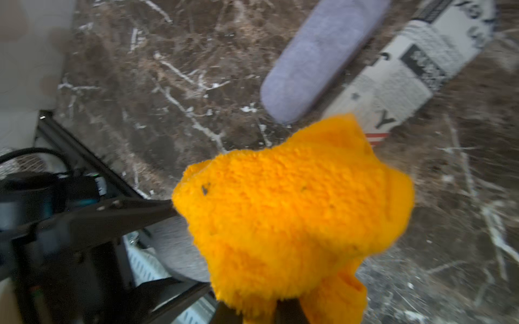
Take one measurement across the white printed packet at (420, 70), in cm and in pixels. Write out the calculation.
Real span ~ 5.8 cm
Edges: (390, 42), (439, 88)
Span in pixels = sqrt((439 - 390)**2 + (88 - 42)**2) = 67 px
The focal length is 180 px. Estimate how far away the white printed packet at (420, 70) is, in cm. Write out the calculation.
Depth = focal length * real span / span in pixels = 180 * 5.8 / 67 = 15.6 cm
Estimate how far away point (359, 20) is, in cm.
17.9
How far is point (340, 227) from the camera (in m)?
0.063
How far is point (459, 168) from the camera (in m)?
0.179
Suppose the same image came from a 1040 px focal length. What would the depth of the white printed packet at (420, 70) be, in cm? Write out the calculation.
Depth = focal length * real span / span in pixels = 1040 * 5.8 / 67 = 90.0 cm
